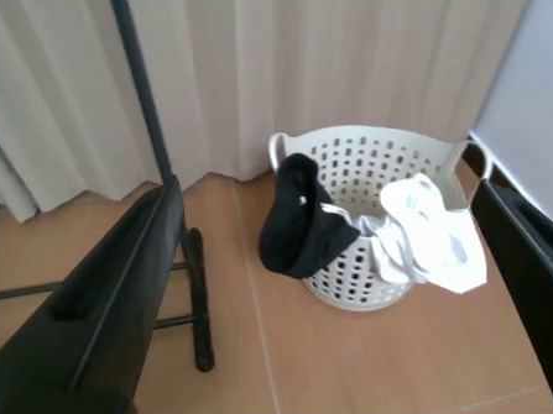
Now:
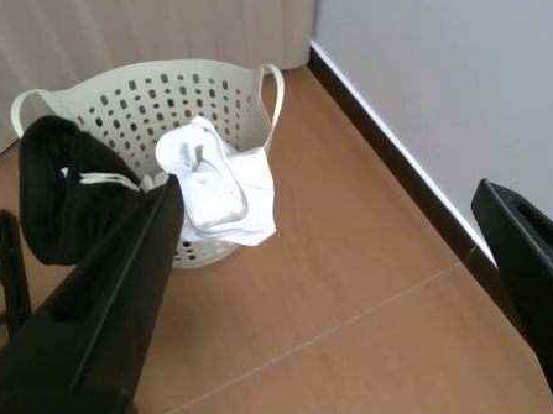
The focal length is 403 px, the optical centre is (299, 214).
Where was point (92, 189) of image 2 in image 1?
[329, 217]
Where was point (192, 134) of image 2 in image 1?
[412, 186]
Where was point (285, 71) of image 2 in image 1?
hidden
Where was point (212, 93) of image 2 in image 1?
[399, 159]
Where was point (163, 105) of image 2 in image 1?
[353, 163]
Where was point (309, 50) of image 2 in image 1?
[467, 138]
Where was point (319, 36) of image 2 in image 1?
[479, 128]
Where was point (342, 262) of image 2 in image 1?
[496, 336]
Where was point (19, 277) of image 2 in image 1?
[203, 287]
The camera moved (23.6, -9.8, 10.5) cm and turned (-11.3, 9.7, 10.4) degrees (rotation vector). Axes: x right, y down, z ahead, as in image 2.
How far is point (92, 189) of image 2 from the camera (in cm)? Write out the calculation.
Same point in image 1: (329, 217)
Lens distortion: small
Corrected for the turn = (329, 217) rotated by (11.3, -9.7, -10.4) degrees = (253, 137)
Disparity in x = 253 − 92 = 161 px
Pixels from centre = 253 − 299 = -46 px
Depth = (focal length × move right − pixels from centre × move ahead) / disparity = (403 × 23.6 − (-46) × 10.5) / 161 = (9510.8 − (-483)) / 161 = 9993.8 / 161 = 62.1 cm
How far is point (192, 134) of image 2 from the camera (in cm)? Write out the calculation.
Same point in image 1: (412, 186)
Lens distortion: small
Corrected for the turn = (412, 186) rotated by (11.3, -9.7, -10.4) degrees = (330, 92)
Disparity in x = 330 − 192 = 138 px
Pixels from centre = 330 − 299 = 31 px
Depth = (focal length × move right − pixels from centre × move ahead) / disparity = (403 × 23.6 − 31 × 10.5) / 138 = (9510.8 − 325.5) / 138 = 9185.3 / 138 = 66.6 cm
